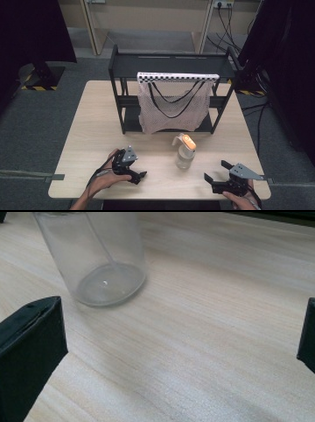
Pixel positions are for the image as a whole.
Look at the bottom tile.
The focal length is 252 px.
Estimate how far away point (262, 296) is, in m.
0.180
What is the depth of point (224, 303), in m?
0.179
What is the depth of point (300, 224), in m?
0.241
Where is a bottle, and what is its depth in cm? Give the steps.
Location: (87, 230)
Opposite edges: (40, 231), (136, 214)
Size in the image = √((136 - 40)² + (231 - 214)²) = 97 px
Physical size ≈ 5.9 cm
Depth = focal length · physical size / size in the image = 252 · 5.9 / 97 = 15.3 cm
